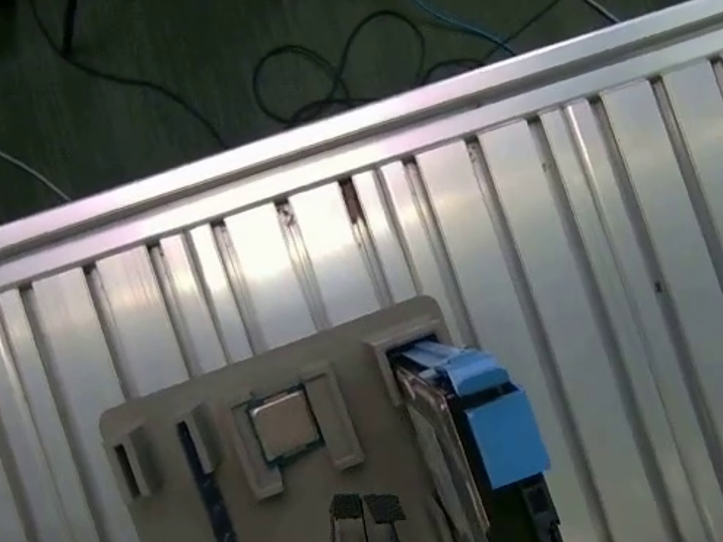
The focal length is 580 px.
1. what depth is the disk at (482, 417) at
About 182mm.
2. Pick the nearer of point (275, 25) and the small silver processor chip at (285, 425).
The small silver processor chip at (285, 425).
3. what is distance of point (608, 253) to the camera
About 358mm.
4. Compute the depth of point (342, 241) in camera coordinates.
About 346mm.
5. In this picture, how far from the camera is point (574, 380)?
About 350mm.
